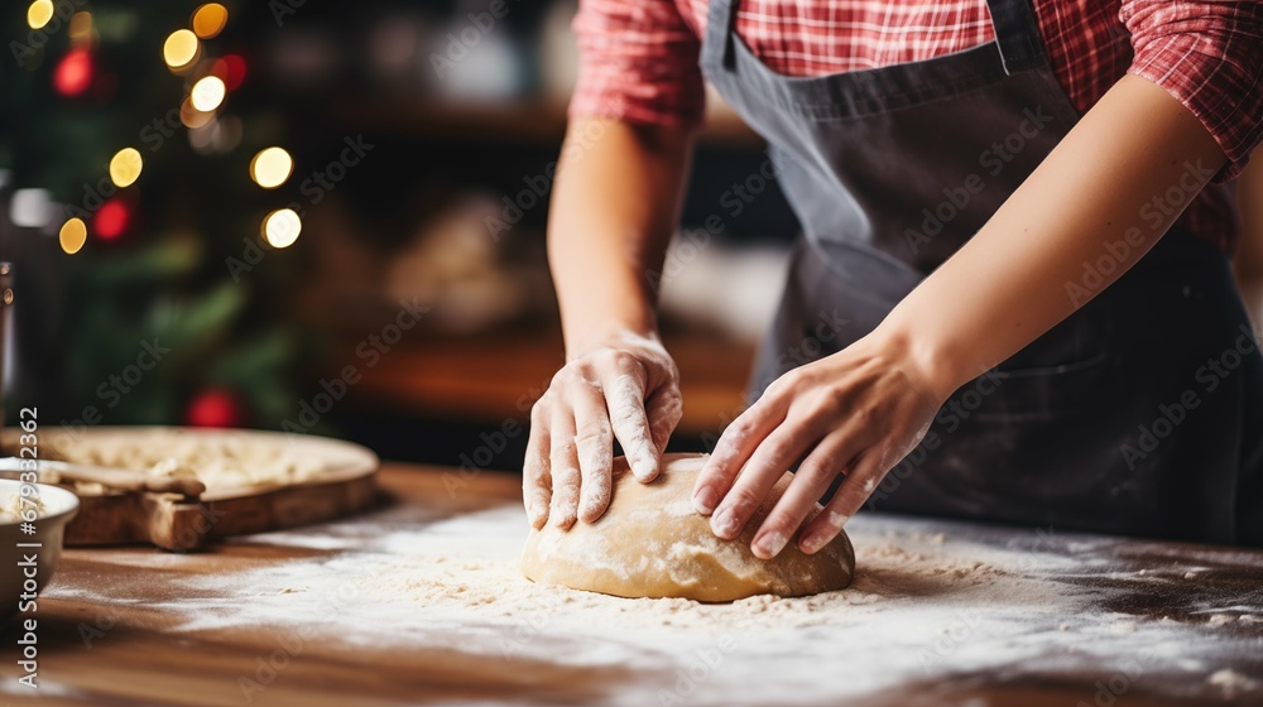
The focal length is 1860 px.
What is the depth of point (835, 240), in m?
1.721
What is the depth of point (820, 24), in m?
1.547
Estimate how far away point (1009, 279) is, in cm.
130.0
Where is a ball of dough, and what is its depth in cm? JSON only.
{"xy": [676, 548], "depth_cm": 132.3}
